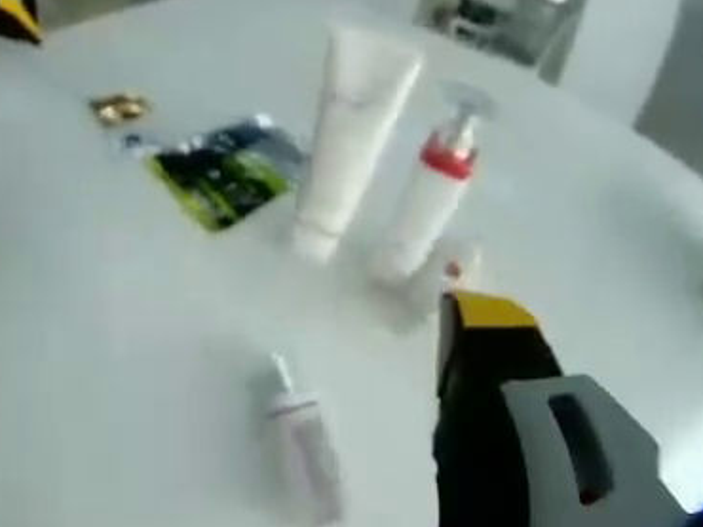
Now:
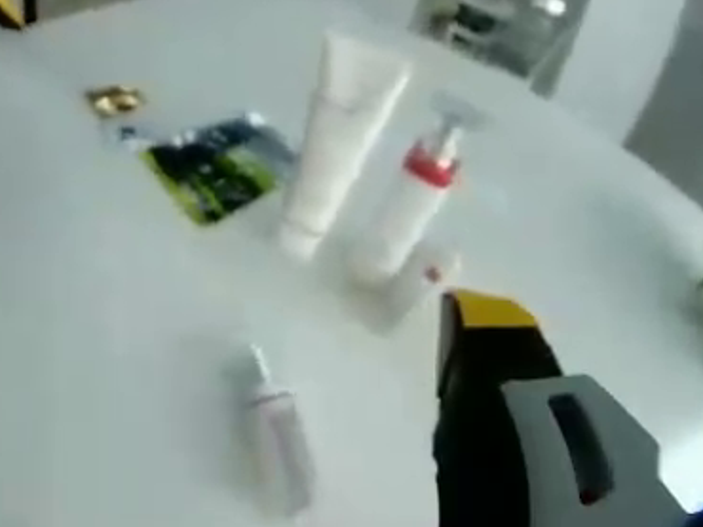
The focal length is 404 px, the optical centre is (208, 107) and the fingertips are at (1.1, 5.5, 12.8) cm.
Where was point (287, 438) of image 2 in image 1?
[313, 449]
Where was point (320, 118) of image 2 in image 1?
[330, 115]
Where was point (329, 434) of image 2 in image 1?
[355, 442]
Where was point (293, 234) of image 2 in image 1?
[307, 236]
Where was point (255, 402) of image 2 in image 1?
[277, 412]
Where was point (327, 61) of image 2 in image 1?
[335, 56]
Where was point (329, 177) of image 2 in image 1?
[343, 175]
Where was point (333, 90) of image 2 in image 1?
[343, 84]
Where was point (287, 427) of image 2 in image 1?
[313, 437]
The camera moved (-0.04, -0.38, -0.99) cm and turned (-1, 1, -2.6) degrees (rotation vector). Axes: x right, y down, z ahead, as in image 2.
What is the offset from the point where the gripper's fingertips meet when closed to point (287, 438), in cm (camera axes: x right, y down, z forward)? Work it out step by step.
Match in image 1: (313, 449)
Lens distortion: too large to triangulate
Estimated depth ≈ 17.3 cm
Right of the camera ≈ 4.6 cm
Down from the camera ≈ 19.3 cm
Offset = (right, down, depth) - fingertips = (4.6, 19.3, 17.3) - (1.1, 5.5, 12.8) = (3.5, 13.8, 4.5) cm
Between the fingers? no
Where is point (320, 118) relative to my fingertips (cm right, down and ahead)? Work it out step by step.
Match in image 1: (330, 115)
Lens distortion: small
Corrected for the turn = (330, 115) rotated by (1, -1, 2.6) degrees = (322, 113)
Parallax in y = 113 - 118 = -5 px, too small to triangulate
Estimated depth ≈ 26.5 cm
Right of the camera ≈ 7.5 cm
Down from the camera ≈ 0.8 cm
Offset = (right, down, depth) - fingertips = (7.5, 0.8, 26.5) - (1.1, 5.5, 12.8) = (6.4, -4.7, 13.7) cm
Between the fingers? no
